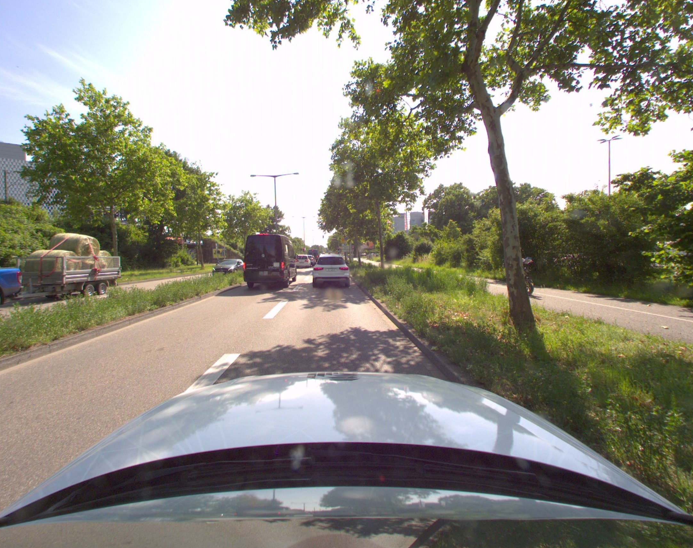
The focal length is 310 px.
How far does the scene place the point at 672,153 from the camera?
8193 mm

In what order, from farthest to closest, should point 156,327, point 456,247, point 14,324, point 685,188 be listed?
point 456,247, point 685,188, point 156,327, point 14,324

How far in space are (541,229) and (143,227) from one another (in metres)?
47.8

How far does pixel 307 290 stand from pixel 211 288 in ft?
13.3

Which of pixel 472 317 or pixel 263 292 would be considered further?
pixel 263 292

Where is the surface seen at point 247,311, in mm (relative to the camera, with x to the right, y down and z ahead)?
(-2809, 1018, 8614)

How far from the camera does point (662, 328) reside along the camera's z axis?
20.7ft

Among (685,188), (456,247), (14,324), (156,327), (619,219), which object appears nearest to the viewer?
(14,324)

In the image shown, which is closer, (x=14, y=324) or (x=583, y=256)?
(x=14, y=324)

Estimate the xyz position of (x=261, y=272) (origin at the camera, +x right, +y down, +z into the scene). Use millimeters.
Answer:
(-3837, -82, 13564)

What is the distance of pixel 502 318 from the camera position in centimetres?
620

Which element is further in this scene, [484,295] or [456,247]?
[456,247]

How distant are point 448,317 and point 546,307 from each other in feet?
11.6

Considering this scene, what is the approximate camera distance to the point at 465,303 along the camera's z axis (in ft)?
27.8

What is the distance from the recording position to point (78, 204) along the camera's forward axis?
1609 cm

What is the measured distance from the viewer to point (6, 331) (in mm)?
4384

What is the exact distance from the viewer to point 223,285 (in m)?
13.9

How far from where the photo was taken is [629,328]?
6.24 metres

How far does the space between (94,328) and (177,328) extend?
1.49 metres

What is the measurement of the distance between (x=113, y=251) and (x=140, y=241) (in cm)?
3650

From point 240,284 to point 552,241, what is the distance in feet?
52.2

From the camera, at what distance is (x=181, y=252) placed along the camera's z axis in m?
50.5

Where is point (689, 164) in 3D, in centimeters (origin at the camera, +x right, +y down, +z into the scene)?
(857, -273, 817)
